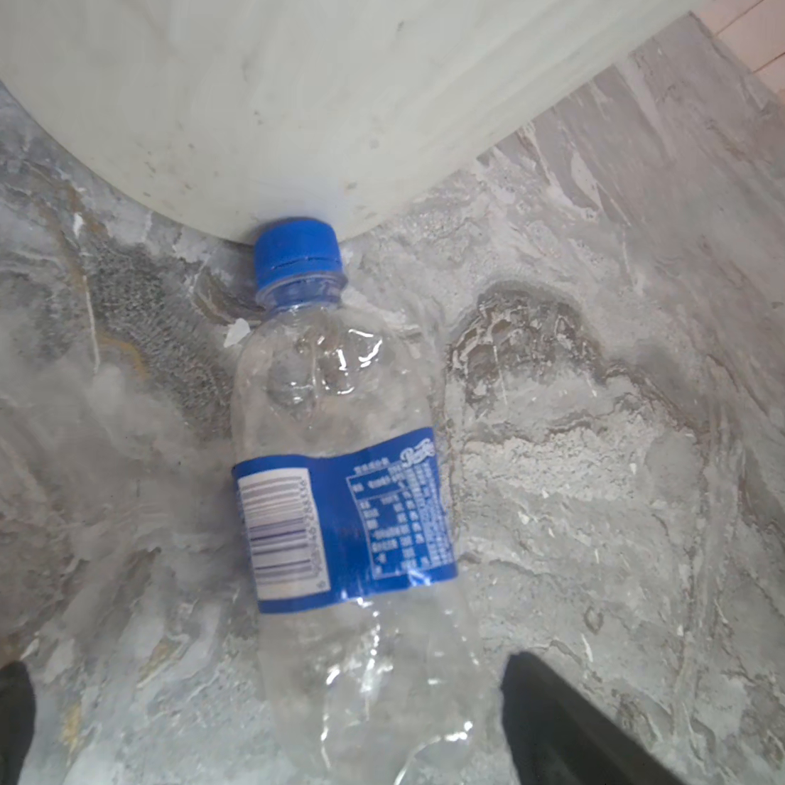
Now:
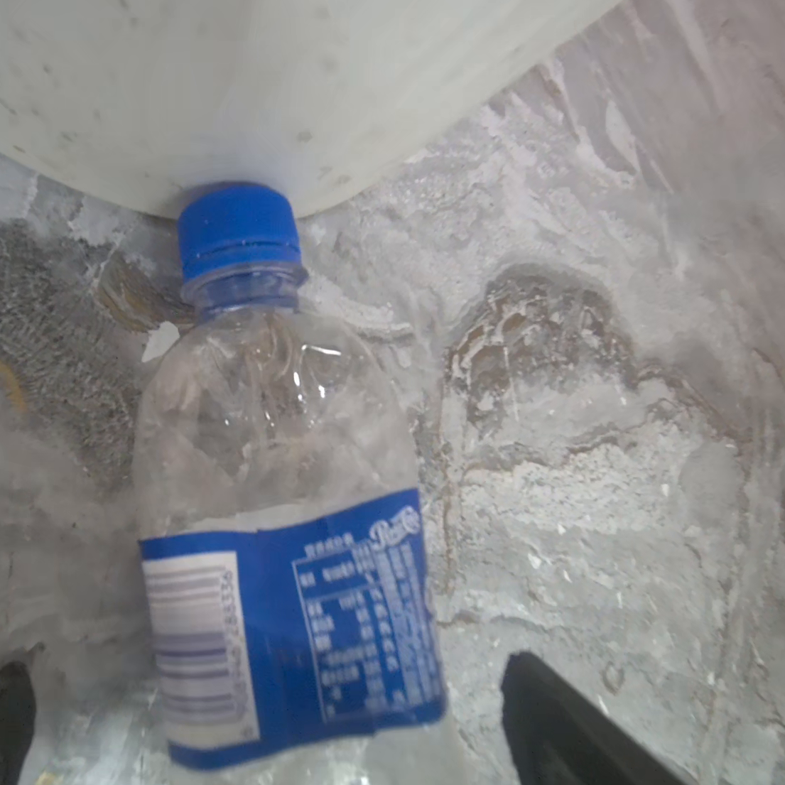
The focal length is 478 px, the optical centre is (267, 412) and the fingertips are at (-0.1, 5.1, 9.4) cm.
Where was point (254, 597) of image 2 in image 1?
[321, 498]
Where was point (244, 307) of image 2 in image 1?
[302, 305]
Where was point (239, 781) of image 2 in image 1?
[317, 620]
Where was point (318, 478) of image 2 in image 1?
[360, 425]
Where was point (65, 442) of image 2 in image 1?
[172, 403]
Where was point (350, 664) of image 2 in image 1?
[391, 538]
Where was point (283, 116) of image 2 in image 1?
[338, 172]
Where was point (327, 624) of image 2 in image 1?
[374, 512]
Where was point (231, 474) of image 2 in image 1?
[299, 421]
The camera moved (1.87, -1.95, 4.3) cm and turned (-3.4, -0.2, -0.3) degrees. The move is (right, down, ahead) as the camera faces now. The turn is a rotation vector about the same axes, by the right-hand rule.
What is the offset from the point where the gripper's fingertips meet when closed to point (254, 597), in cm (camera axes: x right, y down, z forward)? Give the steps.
Same point in image 1: (321, 498)
Lens distortion: small
With the camera's turn undone = (321, 498) rotated by (3.4, 0.2, 0.3) degrees = (322, 469)
Disparity in y = 469 - 597 = -128 px
Pixels from centre = 469 - 412 = 57 px
Depth = (focal length * move down - pixels from centre * move ahead) / disparity = (478 * (-1.95) - 57 * 4.3) / (-128) = (-932.1 - 245.1) / (-128) = -1177.2 / (-128) = 9.2 cm
Right of the camera ~ -0.3 cm
Down from the camera ~ 3.3 cm
Offset = (right, down, depth) - fingertips = (-0.3, 3.3, 9.2) - (-0.1, 5.1, 9.4) = (-0.2, -1.8, -0.2) cm
Is that point where the fingertips would close? maybe
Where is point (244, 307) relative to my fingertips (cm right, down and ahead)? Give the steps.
Same point in image 1: (302, 305)
Lens distortion: small
With the camera's turn undone = (302, 305) rotated by (3.4, 0.2, 0.3) degrees = (305, 275)
Disparity in x = 305 - 244 = 61 px
Pixels from centre = 305 - 267 = 38 px
Depth = (focal length * move right - pixels from centre * move ahead) / disparity = (478 * 1.87 - 38 * 4.3) / 61 = (893.86 - 163.4) / 61 = 730.46 / 61 = 12.0 cm
Right of the camera = (x - centre x) * depth / focal length = (244 - 267) * 12.0 / 478 = -0.6 cm
Down from the camera = (y - centre y) * depth / focal length = (307 - 412) * 12.0 / 478 = -2.6 cm
Offset = (right, down, depth) - fingertips = (-0.6, -2.6, 12.0) - (-0.1, 5.1, 9.4) = (-0.5, -7.7, 2.6) cm
Is that point where the fingertips would close? no
